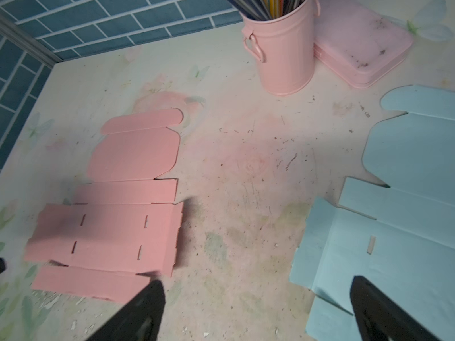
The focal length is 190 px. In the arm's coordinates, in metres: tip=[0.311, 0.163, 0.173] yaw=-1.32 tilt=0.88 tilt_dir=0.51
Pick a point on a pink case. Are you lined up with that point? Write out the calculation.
Pink case: pixel (363, 45)
Where the gripper would land, going straight down: (289, 271)
Offset right in the picture: about 0.125 m
Offset up in the picture: about 0.277 m
Picture right, in the arm's axes = (cos(yaw), sin(yaw)) = (cos(-1.32), sin(-1.32)) = (0.248, -0.969)
Picture up, in the arm's axes = (-sin(yaw), cos(yaw)) = (0.969, 0.248)
Move = offset right * picture right + offset up * picture up = 0.125 * (0.248, -0.969) + 0.277 * (0.969, 0.248) = (0.299, -0.052) m
New position = tip + move = (0.311, 0.163) + (0.299, -0.052) = (0.610, 0.111) m
Length of the move = sqrt(0.299^2 + (-0.052)^2) = 0.303 m
Lined up (within 0.02 m)? 0.303 >= 0.02, so no
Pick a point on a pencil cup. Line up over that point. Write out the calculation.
Pencil cup: pixel (279, 38)
Where the gripper would land, going straight down: (289, 271)
Offset right in the picture: about 0.015 m (as if seen from straight overhead; perspective puts the point's pixel left of the landing spot)
Offset up in the picture: about 0.246 m
Picture right, in the arm's axes = (cos(yaw), sin(yaw)) = (cos(-1.32), sin(-1.32)) = (0.248, -0.969)
Picture up, in the arm's axes = (-sin(yaw), cos(yaw)) = (0.969, 0.248)
Move = offset right * picture right + offset up * picture up = 0.015 * (0.248, -0.969) + 0.246 * (0.969, 0.248) = (0.242, 0.046) m
New position = tip + move = (0.311, 0.163) + (0.242, 0.046) = (0.553, 0.209) m
Length of the move = sqrt(0.242^2 + 0.046^2) = 0.246 m
Lined up before moving (within 0.02 m)? 0.246 >= 0.02, so no
